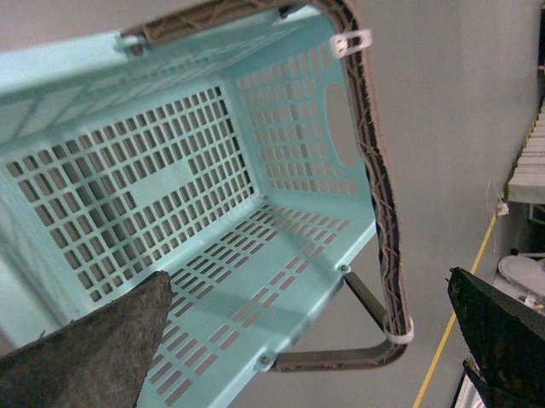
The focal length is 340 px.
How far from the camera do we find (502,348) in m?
0.077

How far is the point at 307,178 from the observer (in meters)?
0.480

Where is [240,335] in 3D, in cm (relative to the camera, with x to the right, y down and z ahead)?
(-3.0, 12.0, 32.0)

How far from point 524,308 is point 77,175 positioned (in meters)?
0.399

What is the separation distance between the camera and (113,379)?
0.073 meters

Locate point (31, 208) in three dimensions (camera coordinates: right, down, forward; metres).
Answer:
(-0.240, 0.000, 0.336)

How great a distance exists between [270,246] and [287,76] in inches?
8.39

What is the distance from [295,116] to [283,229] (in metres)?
0.151

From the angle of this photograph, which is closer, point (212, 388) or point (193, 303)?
point (212, 388)

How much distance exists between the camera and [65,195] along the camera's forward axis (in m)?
0.359

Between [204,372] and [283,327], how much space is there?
7.8 cm

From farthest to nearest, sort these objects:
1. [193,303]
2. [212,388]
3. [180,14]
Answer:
[193,303] > [212,388] > [180,14]

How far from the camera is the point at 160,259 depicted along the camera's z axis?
0.437 m

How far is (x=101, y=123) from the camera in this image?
1.237 feet

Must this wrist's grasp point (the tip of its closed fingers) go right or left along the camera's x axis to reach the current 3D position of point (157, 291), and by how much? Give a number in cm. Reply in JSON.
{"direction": "left", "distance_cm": 3.9}

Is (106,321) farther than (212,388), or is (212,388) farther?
(212,388)

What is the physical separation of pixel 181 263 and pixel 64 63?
32.1 cm

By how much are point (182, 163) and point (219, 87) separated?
0.117 meters

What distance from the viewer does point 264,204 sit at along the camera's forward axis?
54.1cm

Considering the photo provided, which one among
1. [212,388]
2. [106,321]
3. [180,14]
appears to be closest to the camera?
[106,321]

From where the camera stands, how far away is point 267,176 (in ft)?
1.712

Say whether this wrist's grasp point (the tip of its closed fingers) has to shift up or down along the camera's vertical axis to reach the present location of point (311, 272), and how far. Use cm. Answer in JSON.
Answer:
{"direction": "down", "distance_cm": 4.9}

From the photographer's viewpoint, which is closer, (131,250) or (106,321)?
(106,321)

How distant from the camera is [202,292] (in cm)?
39.8

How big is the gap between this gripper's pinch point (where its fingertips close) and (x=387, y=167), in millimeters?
116

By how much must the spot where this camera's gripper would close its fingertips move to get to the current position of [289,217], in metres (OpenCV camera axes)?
(0.015, -0.009, 0.385)

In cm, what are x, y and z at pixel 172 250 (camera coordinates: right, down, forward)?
(-13.1, 5.5, 44.7)
